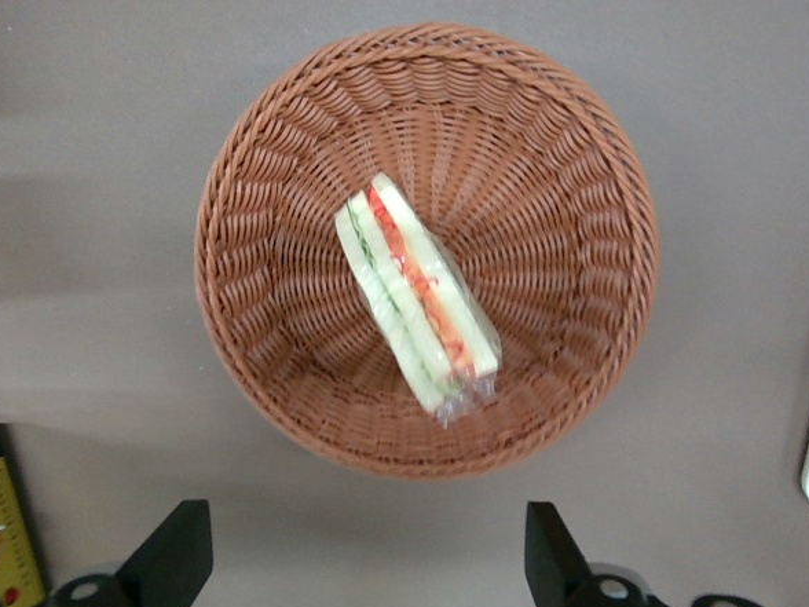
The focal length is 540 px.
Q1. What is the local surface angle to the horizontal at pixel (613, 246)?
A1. 65 deg.

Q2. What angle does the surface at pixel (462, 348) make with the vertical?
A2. 53 deg.

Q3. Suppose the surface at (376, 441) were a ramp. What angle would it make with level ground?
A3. 58 deg.

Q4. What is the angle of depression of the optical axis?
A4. 73 deg.

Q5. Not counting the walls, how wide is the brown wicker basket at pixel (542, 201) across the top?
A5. 10.8 inches.

